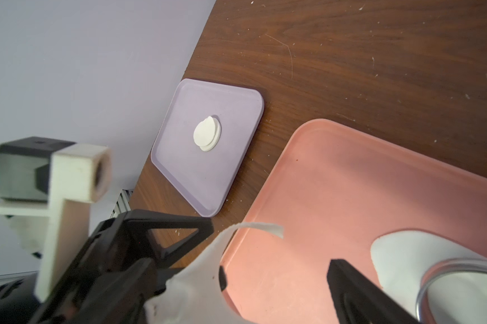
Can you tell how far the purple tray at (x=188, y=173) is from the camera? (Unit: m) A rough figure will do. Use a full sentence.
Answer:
The range from the camera to the purple tray at (x=188, y=173) is 0.41 m.
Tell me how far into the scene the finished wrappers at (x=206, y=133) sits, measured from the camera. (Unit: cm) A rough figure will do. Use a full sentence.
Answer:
The estimated depth of the finished wrappers at (x=206, y=133) from the camera is 39 cm.
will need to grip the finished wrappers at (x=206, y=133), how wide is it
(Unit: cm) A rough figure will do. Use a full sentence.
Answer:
To grasp the finished wrappers at (x=206, y=133), the gripper must open about 6 cm.
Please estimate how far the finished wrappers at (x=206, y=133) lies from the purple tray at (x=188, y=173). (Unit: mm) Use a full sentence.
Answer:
Measured in 3D, the distance from the finished wrappers at (x=206, y=133) to the purple tray at (x=188, y=173) is 89 mm.
